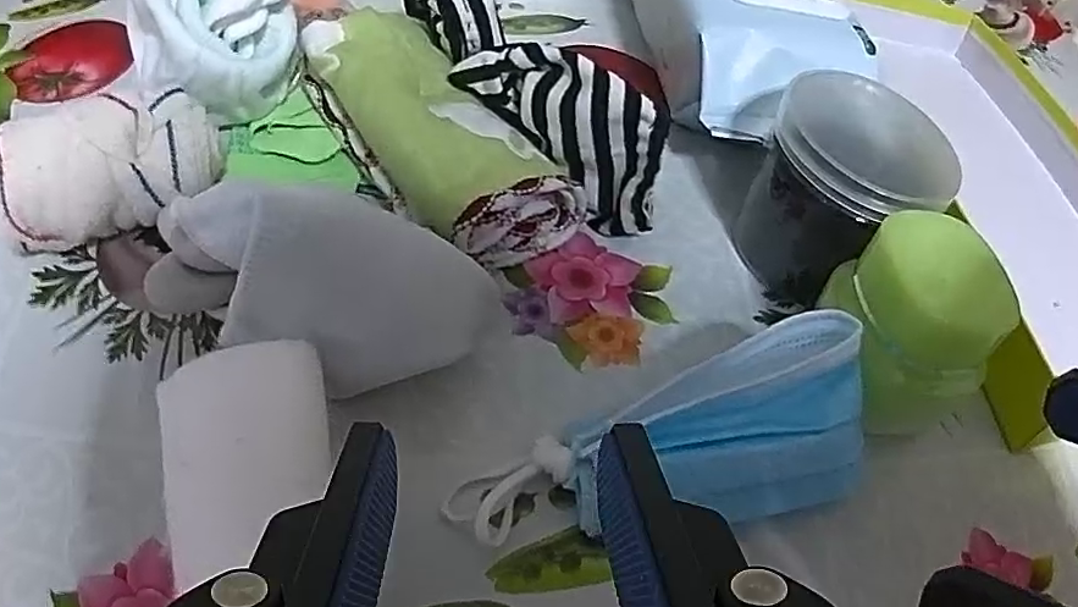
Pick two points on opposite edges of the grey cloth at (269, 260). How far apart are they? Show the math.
Physical size ≈ 8.9 cm
Endpoints: (164, 210), (465, 355)
Size in the image = sqrt((465 - 164)^2 + (355 - 210)^2) = 334 px
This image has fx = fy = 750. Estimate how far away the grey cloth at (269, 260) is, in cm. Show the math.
Distance = focal length * physical size / size in the image = 750 * 8.9 / 334 = 20.0 cm
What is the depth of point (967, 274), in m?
0.19
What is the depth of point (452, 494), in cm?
19.0
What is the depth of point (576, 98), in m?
0.23
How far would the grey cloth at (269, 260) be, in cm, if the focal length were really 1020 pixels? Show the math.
Distance = focal length * physical size / size in the image = 1020 * 8.9 / 334 = 27.2 cm
